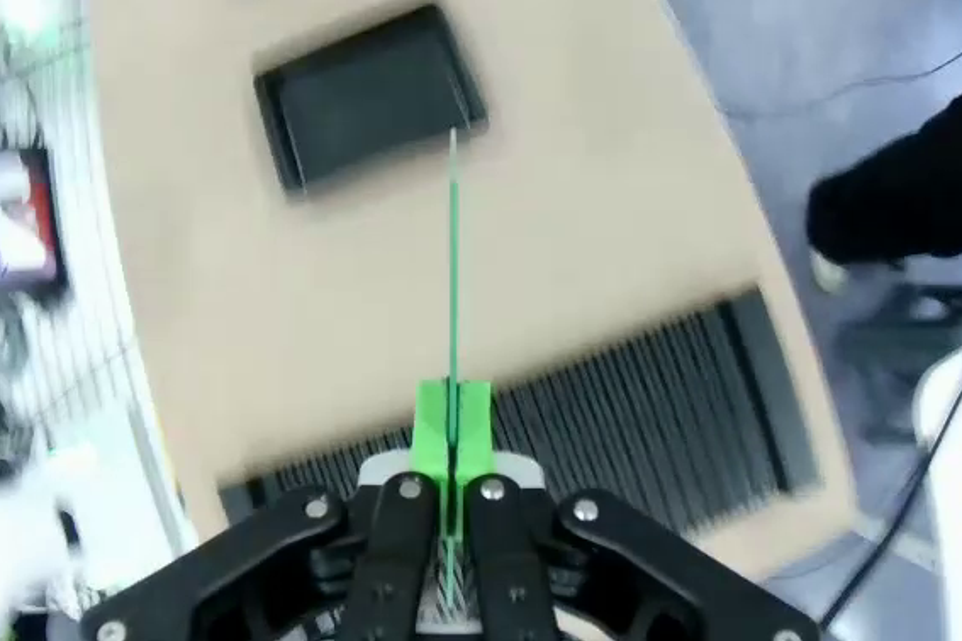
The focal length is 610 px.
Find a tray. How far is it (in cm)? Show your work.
Pixel: (392, 85)
Endpoints: (267, 131), (462, 62)
Apparent size = sqrt((462 - 267)^2 + (131 - 62)^2) = 207 px
Actual size: about 18.8 cm
Depth = focal length * actual size / apparent size = 610 * 18.8 / 207 = 55.4 cm
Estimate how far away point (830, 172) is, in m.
1.308
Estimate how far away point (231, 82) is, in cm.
57.5
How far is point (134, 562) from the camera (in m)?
0.628
